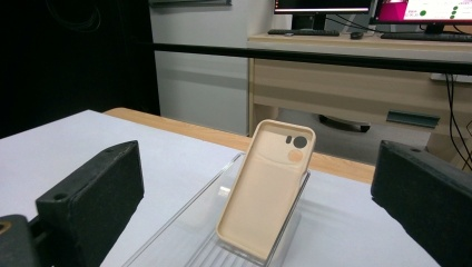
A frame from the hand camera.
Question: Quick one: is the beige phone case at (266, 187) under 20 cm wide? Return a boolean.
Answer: True

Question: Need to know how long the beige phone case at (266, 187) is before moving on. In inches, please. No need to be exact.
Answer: 7 in

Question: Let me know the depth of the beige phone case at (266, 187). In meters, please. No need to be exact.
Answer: 0.30 m

